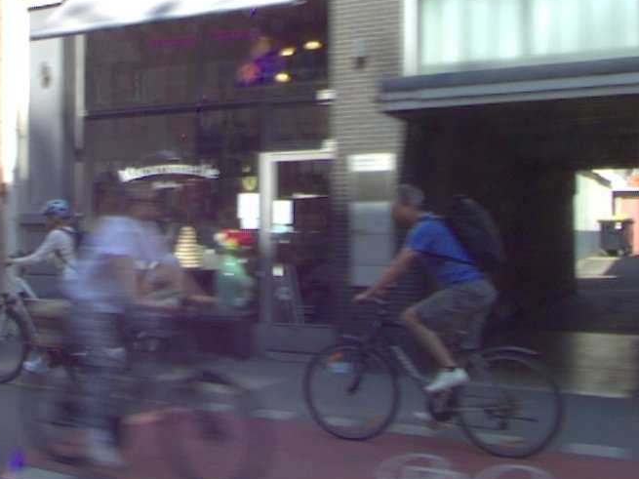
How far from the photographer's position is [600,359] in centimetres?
1176

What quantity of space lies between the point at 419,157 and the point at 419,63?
3.02 feet

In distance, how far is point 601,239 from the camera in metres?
35.3

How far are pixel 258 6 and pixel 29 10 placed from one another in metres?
3.62

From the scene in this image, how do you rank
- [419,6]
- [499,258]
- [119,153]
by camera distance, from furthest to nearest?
[119,153] → [419,6] → [499,258]

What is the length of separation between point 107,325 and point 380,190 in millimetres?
4346

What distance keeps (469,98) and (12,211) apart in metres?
6.03

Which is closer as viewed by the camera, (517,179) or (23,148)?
(23,148)

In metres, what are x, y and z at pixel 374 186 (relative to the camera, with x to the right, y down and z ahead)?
(0.50, -0.51, 9.89)

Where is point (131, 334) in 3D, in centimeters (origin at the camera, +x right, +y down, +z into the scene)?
(-122, 59, 612)

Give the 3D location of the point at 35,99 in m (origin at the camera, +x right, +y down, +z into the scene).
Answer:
(-3.52, -1.67, 11.44)

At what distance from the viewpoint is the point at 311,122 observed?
645 inches

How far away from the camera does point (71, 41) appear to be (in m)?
11.5

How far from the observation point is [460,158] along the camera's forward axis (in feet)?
38.7

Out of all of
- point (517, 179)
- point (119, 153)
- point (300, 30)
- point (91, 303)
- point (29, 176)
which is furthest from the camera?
point (300, 30)

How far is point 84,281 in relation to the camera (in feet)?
19.9

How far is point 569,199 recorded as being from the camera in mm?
20295

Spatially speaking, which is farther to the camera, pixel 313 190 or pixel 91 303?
pixel 313 190

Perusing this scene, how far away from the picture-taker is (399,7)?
9766 mm

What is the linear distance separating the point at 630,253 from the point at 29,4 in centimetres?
2570

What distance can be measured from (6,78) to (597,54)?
690cm

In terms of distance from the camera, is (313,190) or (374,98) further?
(313,190)

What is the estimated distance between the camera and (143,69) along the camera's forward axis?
539 inches
